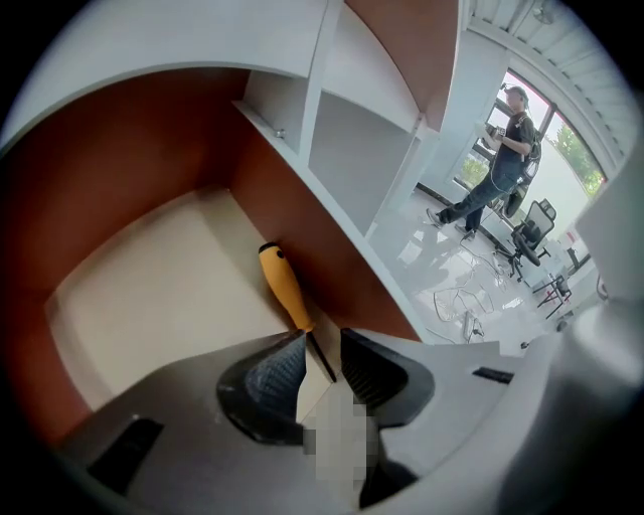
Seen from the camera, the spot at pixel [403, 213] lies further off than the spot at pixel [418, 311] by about 28.1 inches.
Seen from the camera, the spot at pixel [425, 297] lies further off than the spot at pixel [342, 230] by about 28.4 inches.
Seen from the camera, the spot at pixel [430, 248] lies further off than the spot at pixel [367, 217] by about 18.7 inches.
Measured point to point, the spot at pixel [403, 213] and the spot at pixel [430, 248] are 19.2 inches apart.
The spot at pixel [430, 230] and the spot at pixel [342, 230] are 66.4 inches apart.
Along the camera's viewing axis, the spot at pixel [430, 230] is 54.0 inches out.
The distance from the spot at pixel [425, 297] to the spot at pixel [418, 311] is 5.2 inches.
